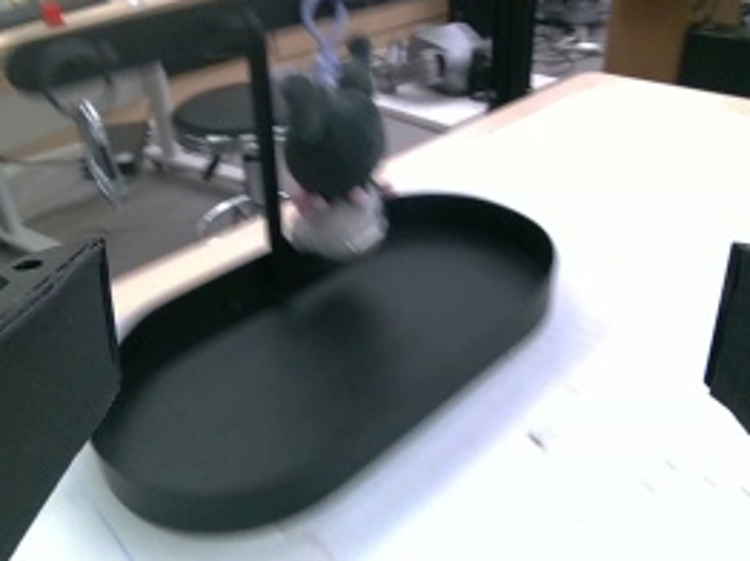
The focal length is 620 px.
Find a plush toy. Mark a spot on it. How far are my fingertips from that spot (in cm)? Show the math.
Where the fingertips would meet: at (402, 272), depth ≈ 11.4 cm
Plush toy: at (333, 133), depth ≈ 32.9 cm
Forward = object depth - fingertip depth = 32.9 - 11.4 = 21.5 cm
Right of the fingertips ≈ -1.8 cm
Down from the fingertips ≈ -6.0 cm
Total distance = √(forward² + right² + down²) = √(21.5² + (-1.8)² + (-6.0)²) = 22.4 cm
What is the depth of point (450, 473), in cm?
28.6
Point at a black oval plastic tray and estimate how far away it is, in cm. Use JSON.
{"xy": [293, 364], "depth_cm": 35.5}
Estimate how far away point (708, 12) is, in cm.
212.9
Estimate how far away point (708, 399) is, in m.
0.312
